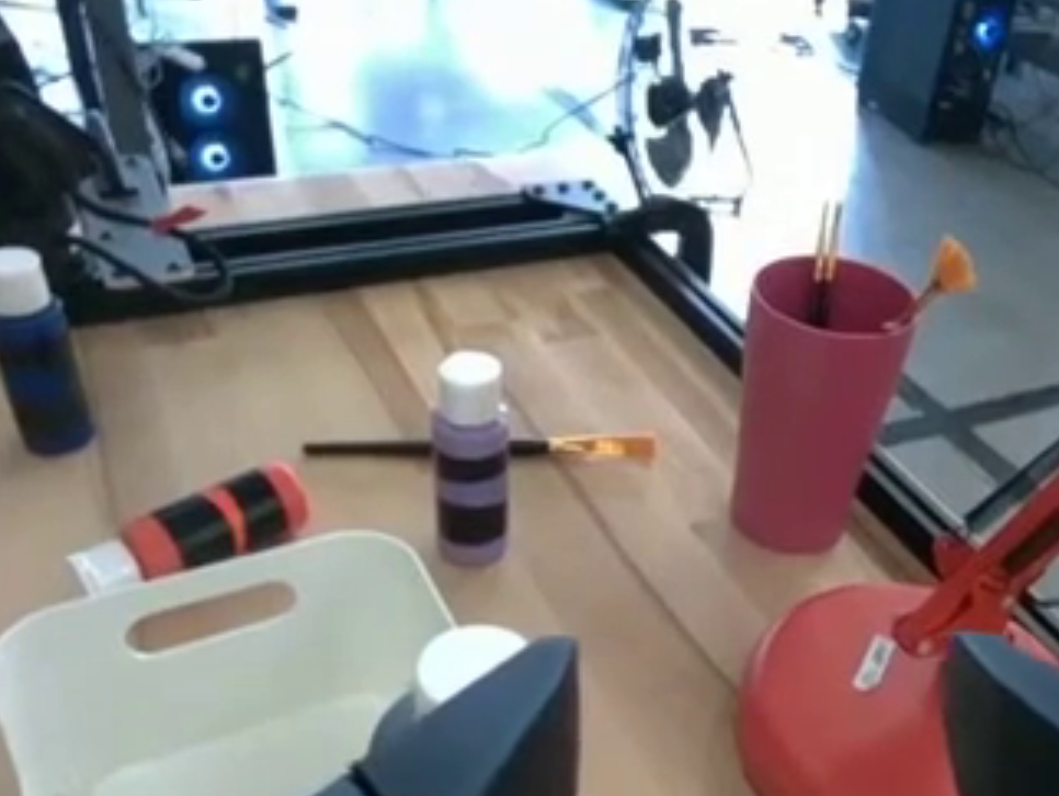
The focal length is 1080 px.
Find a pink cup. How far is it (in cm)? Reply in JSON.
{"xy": [817, 370], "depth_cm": 46.9}
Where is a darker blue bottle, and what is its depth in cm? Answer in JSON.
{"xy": [21, 307], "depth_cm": 48.4}
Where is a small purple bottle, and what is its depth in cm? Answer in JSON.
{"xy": [468, 379], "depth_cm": 44.7}
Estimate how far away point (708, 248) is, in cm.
77.1
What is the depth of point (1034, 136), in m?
3.489
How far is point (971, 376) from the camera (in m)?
2.388
